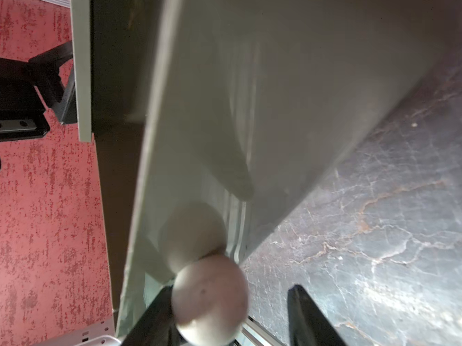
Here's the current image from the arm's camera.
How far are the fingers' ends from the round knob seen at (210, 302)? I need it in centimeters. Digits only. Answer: 1.9
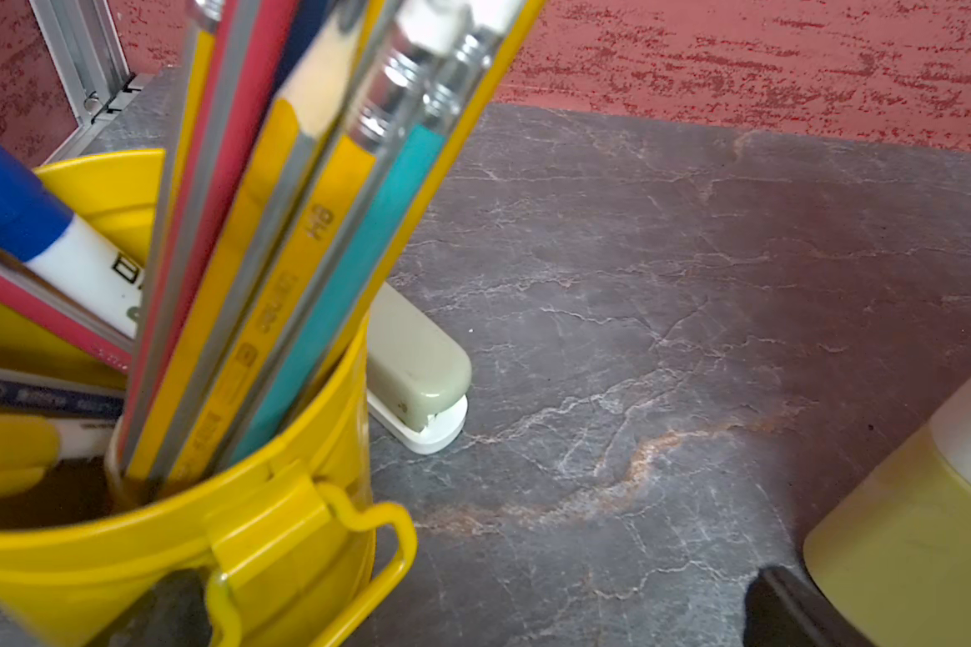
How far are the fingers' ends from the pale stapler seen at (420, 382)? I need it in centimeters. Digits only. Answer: 10.2
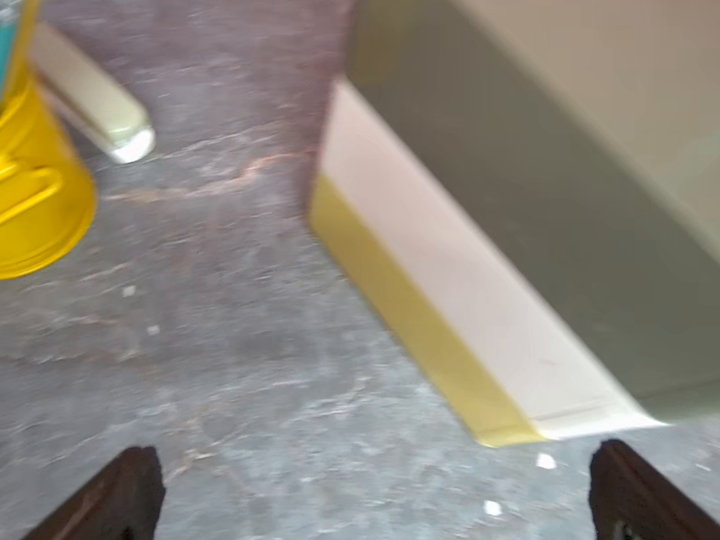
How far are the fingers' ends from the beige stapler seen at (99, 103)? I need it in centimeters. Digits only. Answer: 29.1
